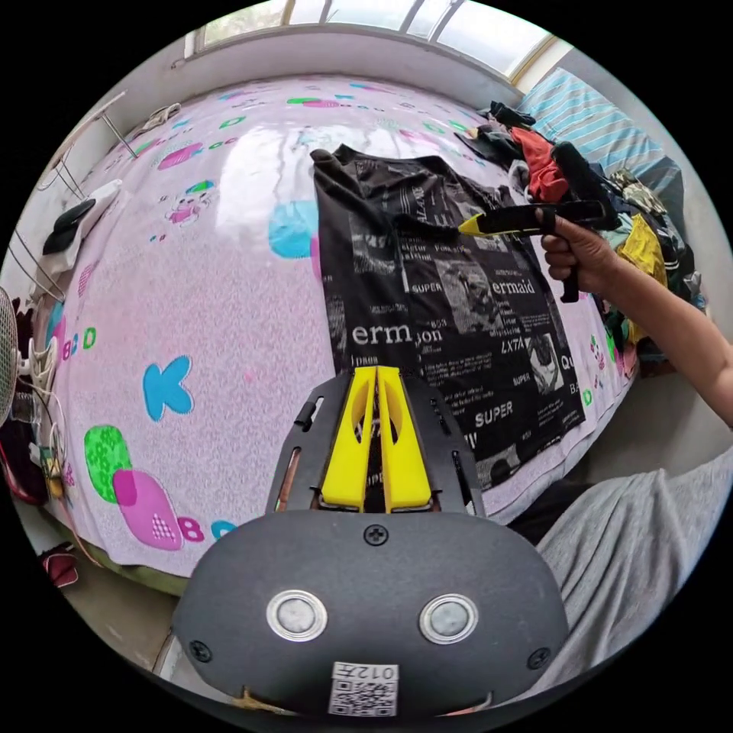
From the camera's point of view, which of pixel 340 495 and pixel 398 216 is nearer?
pixel 340 495

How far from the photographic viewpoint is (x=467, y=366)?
0.921 ft

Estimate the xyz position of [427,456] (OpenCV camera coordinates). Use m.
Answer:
(0.022, 0.031, 0.074)

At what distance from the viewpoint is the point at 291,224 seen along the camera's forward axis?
10.31 inches

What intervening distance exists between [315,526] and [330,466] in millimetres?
25

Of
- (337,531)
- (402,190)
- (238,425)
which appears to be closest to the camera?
(337,531)

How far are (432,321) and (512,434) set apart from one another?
0.21m

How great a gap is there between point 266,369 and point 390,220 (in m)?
0.27

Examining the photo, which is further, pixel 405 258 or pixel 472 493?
pixel 405 258

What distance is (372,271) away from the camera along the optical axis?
264 mm

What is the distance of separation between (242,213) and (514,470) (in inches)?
23.07

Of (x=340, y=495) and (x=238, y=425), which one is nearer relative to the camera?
(x=340, y=495)

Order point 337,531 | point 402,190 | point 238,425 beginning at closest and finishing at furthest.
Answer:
point 337,531, point 238,425, point 402,190

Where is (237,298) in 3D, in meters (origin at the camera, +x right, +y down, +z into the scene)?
(-0.164, -0.093, 0.233)

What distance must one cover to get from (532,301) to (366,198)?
366 mm

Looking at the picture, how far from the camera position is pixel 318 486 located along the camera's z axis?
0.212 feet

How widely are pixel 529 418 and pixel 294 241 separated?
1.497ft

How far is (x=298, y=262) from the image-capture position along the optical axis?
256mm

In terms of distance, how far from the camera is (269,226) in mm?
253

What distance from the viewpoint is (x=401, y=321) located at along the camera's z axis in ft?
0.86

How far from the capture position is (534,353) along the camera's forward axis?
32.1 centimetres

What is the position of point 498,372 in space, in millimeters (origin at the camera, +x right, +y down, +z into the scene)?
(197, -1, 291)

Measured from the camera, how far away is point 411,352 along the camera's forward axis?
0.26 metres
